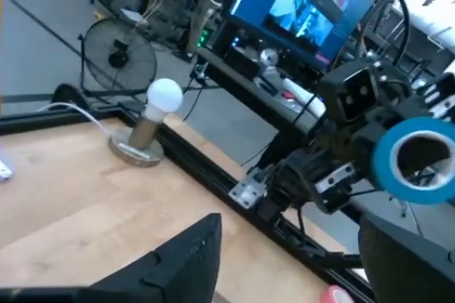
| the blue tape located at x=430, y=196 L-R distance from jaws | Right 10.3 cm. |
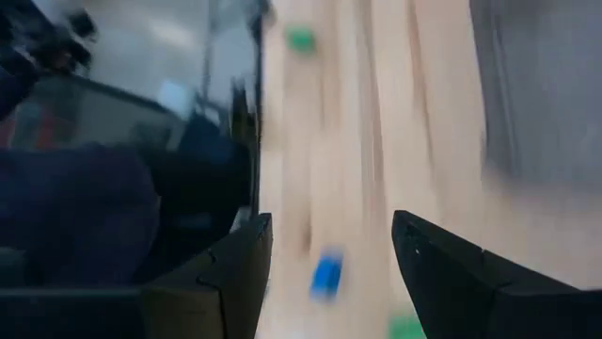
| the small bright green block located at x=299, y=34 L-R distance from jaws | Left 1.5 cm. |
